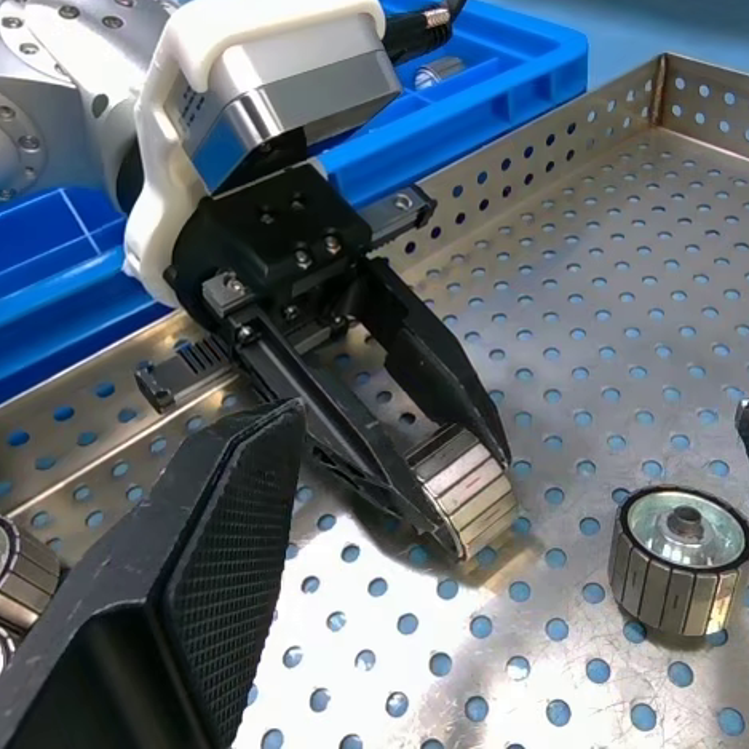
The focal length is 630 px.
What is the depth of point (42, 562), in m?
0.18
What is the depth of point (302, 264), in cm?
16.9
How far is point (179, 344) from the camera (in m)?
0.23
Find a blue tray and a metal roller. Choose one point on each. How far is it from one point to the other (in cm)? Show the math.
Blue tray: pixel (42, 294), depth ≈ 20.8 cm
Metal roller: pixel (685, 548), depth ≈ 15.4 cm
Offset across the image ≈ 20.6 cm
Depth offset = 20.8 - 15.4 = 5.4 cm
Distance = sqrt(offset across the image^2 + depth offset^2) = sqrt(20.6^2 + 5.4^2) = 21.3 cm
